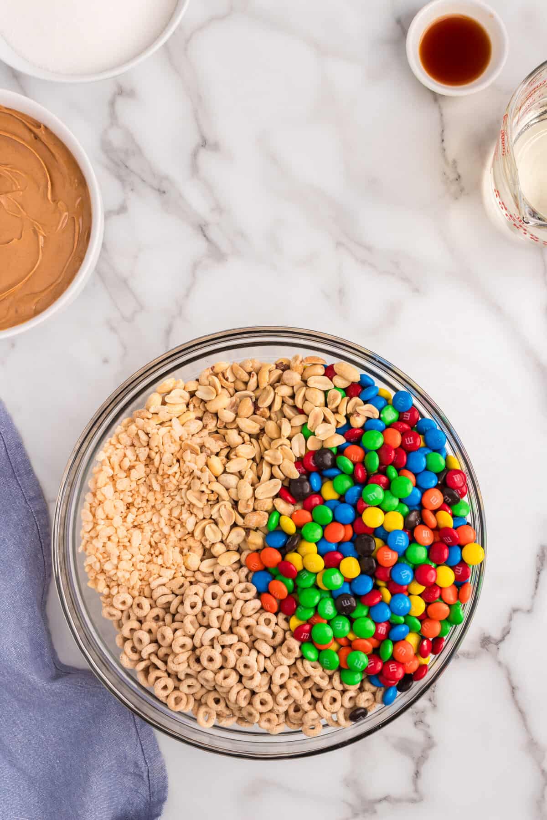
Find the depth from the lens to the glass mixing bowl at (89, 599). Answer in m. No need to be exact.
0.63 m
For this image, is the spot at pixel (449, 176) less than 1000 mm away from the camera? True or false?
true
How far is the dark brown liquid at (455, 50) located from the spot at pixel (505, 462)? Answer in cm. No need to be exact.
28 cm
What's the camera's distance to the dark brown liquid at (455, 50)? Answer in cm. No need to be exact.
67 cm
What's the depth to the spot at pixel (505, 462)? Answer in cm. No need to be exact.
68 cm
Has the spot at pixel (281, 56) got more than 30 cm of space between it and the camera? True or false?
true
